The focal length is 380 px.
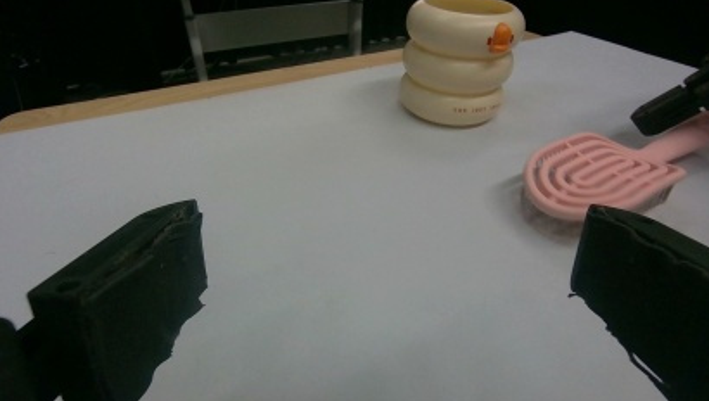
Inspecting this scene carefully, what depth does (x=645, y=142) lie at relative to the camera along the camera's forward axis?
352 mm

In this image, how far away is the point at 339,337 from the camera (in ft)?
0.618

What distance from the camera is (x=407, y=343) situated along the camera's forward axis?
18.7 centimetres

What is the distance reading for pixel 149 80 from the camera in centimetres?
153.6

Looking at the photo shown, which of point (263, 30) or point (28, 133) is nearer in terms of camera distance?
point (28, 133)

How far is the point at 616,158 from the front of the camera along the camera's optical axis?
0.876 feet

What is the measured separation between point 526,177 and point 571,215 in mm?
39

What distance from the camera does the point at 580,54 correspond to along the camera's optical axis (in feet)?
1.762

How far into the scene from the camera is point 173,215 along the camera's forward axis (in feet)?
0.268

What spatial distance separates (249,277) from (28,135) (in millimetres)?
271

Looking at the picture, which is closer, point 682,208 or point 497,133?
point 682,208

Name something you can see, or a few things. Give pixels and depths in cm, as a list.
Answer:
- cup [457,59]: 32.0 cm
- hairbrush [597,168]: 25.5 cm

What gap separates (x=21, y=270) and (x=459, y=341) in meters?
0.248

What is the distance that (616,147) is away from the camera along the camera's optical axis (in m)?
0.280

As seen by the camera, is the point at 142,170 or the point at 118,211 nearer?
the point at 118,211

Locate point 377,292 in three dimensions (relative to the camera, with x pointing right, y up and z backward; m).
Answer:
(0.013, -0.052, -0.210)

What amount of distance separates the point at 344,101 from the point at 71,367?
365 millimetres

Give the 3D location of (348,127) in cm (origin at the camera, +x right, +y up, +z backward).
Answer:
(-0.6, 6.9, -35.5)
